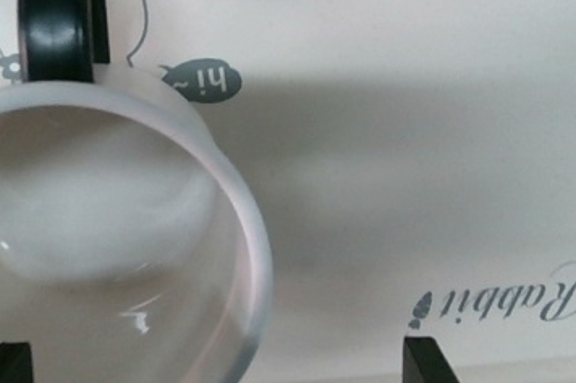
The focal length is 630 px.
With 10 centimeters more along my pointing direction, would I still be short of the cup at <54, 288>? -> no
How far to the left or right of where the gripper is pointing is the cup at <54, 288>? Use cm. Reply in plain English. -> Roughly 6.3 centimeters to the left for the cup at <54, 288>.
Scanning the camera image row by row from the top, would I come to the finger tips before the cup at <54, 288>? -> No.
